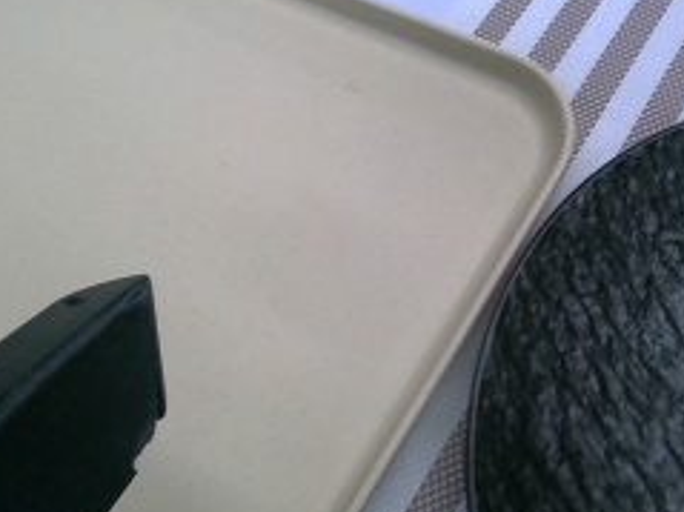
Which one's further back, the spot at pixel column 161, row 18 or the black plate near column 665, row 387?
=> spot at pixel column 161, row 18
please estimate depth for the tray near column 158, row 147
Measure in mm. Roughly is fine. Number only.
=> 232
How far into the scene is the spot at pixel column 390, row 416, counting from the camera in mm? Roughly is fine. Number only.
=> 175
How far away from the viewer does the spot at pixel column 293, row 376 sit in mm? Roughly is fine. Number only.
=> 187
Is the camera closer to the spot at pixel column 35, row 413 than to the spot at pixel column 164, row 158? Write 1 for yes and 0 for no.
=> 1
